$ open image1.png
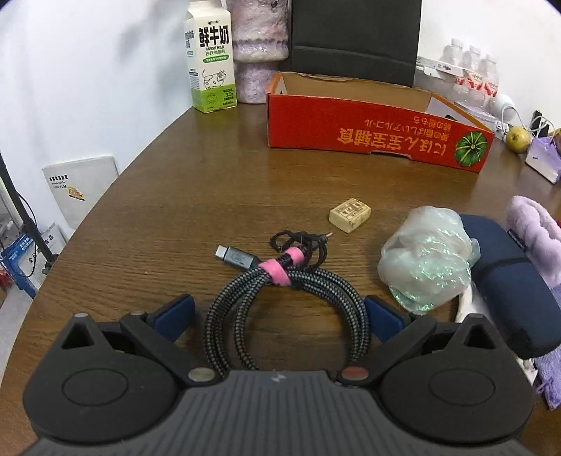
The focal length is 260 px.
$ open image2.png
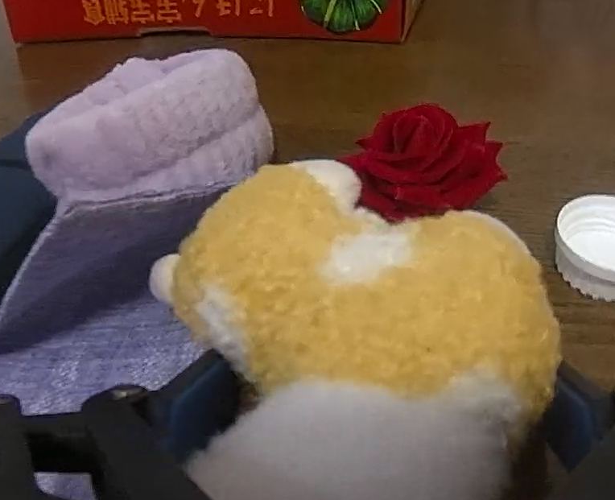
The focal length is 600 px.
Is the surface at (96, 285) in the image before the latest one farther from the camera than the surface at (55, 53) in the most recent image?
no
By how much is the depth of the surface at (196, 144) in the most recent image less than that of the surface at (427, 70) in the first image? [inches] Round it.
8 inches
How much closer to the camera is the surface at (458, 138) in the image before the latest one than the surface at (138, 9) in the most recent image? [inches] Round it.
4 inches
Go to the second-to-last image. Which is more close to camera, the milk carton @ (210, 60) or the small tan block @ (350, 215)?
the small tan block
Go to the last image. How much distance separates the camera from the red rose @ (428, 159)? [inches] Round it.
8 inches
